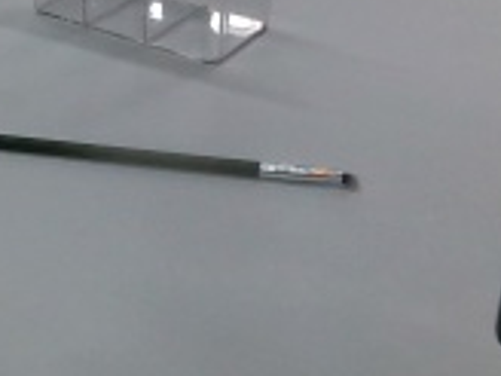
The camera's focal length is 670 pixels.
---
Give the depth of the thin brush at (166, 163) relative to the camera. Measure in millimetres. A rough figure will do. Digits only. 261
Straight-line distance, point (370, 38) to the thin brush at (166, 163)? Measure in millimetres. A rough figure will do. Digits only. 152
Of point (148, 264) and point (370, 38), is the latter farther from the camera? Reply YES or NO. YES
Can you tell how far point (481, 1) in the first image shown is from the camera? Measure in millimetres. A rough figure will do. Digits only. 403
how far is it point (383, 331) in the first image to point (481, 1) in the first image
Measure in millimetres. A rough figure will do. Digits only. 262
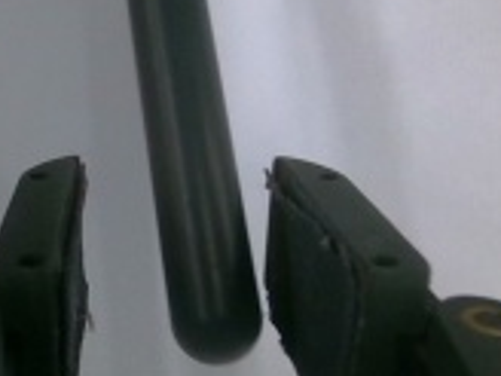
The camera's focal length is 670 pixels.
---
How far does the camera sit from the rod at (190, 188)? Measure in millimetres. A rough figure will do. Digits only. 99
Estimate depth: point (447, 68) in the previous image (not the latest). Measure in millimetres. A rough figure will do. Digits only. 337
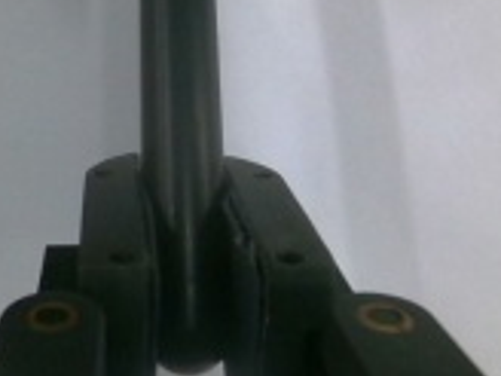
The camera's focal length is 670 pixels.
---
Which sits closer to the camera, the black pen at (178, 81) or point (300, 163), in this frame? black pen at (178, 81)
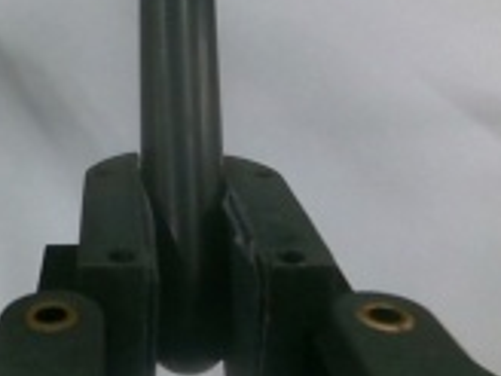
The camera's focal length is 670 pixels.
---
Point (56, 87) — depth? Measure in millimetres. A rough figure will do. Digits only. 299
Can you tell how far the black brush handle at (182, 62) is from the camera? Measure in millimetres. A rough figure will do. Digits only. 87
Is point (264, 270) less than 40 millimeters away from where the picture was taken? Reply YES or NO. NO
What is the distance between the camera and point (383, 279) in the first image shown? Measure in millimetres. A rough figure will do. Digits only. 222
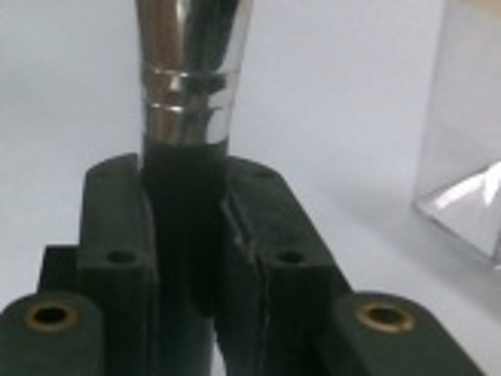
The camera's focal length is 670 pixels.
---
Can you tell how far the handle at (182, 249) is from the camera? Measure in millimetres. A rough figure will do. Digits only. 86
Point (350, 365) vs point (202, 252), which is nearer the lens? point (350, 365)
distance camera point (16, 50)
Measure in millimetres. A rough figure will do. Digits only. 414
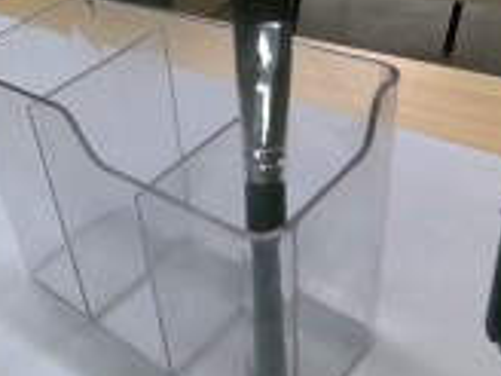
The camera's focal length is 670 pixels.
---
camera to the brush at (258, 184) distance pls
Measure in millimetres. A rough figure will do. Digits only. 195
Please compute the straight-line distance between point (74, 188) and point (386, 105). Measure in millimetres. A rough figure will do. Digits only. 89
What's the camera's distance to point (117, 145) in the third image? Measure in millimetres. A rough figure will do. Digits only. 163
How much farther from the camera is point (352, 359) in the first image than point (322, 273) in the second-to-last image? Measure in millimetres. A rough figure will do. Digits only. 122
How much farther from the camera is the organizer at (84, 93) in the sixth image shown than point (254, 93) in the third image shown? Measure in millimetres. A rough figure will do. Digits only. 35
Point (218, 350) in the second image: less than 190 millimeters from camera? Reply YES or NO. YES
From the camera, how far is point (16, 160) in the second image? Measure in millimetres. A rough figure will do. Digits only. 159
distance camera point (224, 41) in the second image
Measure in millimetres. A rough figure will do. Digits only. 166
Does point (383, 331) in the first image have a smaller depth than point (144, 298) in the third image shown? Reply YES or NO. NO
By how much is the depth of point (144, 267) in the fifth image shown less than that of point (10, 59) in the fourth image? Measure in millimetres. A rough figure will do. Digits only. 246
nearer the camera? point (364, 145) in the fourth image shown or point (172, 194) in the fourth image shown point (172, 194) in the fourth image shown
